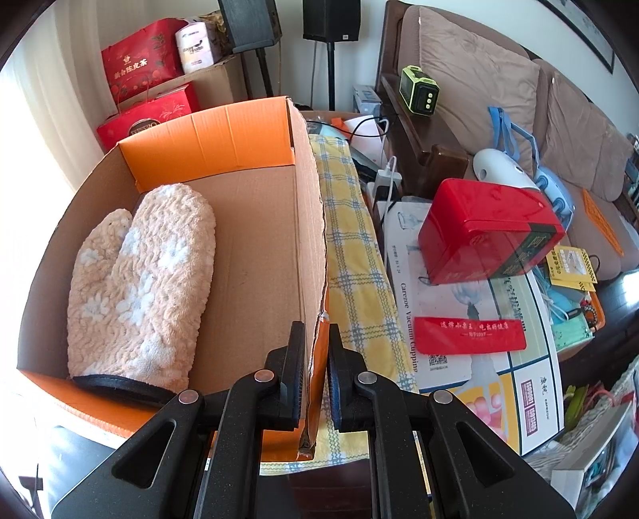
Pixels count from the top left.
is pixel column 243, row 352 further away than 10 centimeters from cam Yep.
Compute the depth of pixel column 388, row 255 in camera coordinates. 31.1 centimeters.
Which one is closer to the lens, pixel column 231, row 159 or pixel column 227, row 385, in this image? Pixel column 227, row 385.
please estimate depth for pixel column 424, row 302 27.4 centimeters.
